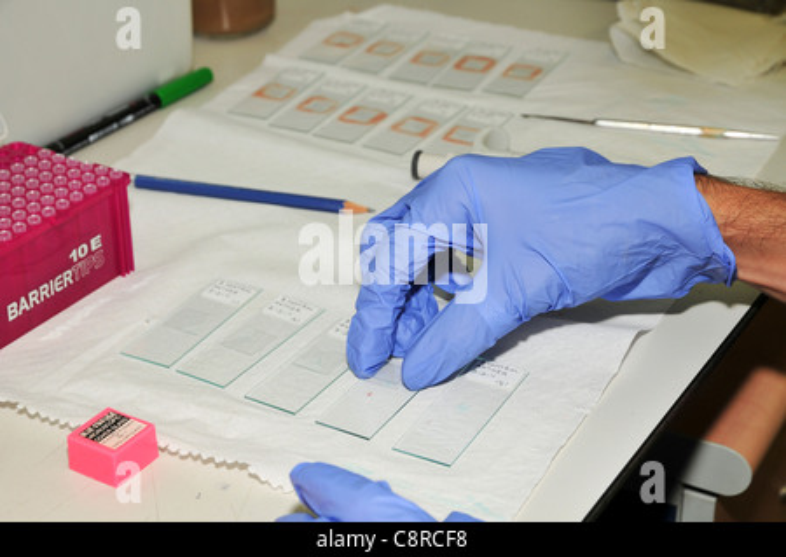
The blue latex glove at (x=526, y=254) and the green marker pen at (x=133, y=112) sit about 32.4 cm from each other.
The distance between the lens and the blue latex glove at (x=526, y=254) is 76.5 cm.
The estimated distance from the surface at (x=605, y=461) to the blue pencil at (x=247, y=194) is 28.7 cm.
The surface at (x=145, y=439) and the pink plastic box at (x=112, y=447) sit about 1.8 cm from each other.
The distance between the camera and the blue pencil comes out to 90.0 cm.
